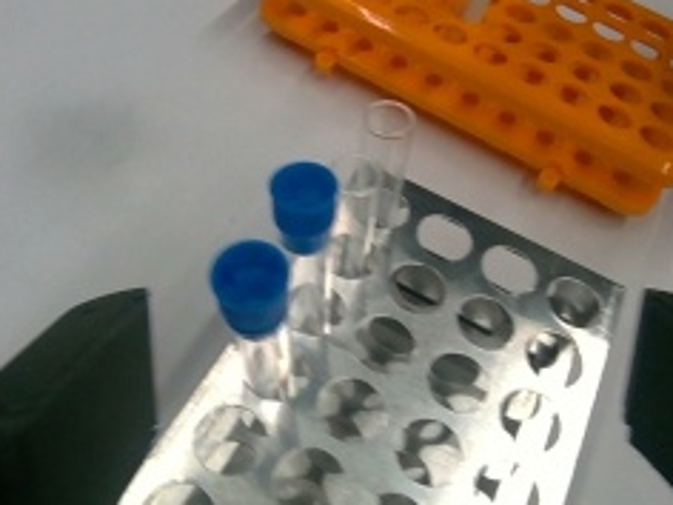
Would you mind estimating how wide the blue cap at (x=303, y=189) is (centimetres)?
I'd estimate 1.4 cm.
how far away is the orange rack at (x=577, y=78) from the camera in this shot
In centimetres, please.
It's about 32.0 cm away.
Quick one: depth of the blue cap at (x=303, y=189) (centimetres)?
The blue cap at (x=303, y=189) sits about 14.5 cm away.
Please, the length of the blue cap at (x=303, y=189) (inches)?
Probably 0.8 in.
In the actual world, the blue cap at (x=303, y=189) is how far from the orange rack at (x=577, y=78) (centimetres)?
The distance is about 23.6 cm.
